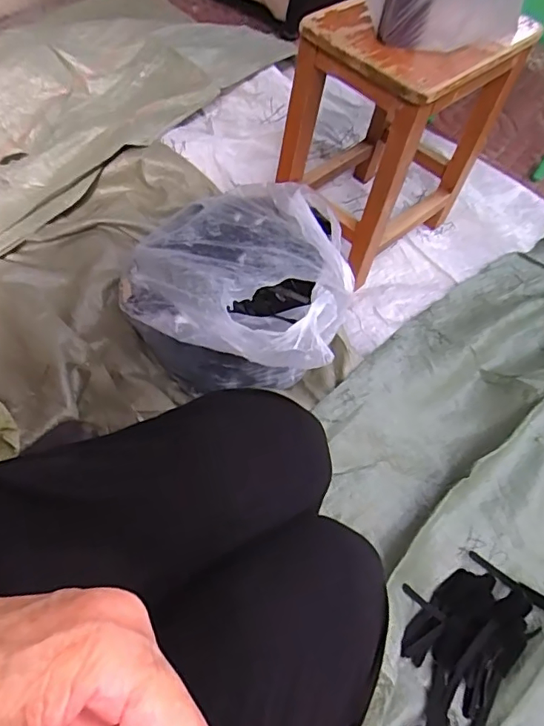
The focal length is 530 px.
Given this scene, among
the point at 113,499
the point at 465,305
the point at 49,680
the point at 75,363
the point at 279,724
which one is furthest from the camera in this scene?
the point at 465,305

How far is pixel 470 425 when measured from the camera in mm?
818

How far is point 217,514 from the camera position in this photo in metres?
0.346

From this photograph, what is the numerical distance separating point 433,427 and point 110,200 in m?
0.717

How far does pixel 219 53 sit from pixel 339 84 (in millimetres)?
303

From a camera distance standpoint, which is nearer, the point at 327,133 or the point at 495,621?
the point at 495,621

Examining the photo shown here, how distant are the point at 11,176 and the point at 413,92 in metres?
0.687

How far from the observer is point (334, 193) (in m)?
1.082

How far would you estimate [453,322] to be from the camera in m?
0.916

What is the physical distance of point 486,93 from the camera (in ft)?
2.951

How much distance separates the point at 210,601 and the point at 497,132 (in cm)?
148.5

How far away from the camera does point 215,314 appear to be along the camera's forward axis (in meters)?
0.641

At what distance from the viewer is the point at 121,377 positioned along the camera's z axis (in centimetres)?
80.2

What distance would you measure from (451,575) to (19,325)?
28.51 inches

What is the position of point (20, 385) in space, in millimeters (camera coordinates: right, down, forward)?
(-374, 34, 776)

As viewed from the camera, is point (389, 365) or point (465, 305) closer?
point (389, 365)

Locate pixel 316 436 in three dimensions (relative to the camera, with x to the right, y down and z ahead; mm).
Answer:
(34, 58, 411)

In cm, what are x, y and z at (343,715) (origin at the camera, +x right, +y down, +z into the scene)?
(4.4, 21.5, 31.5)

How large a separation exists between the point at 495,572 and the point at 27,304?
0.789 metres

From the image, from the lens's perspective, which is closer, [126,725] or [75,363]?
[126,725]

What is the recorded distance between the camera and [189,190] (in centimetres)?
102.0

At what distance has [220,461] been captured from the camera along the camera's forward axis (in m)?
0.365

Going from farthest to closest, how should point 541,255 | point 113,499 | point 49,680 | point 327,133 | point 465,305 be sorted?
point 327,133
point 541,255
point 465,305
point 113,499
point 49,680
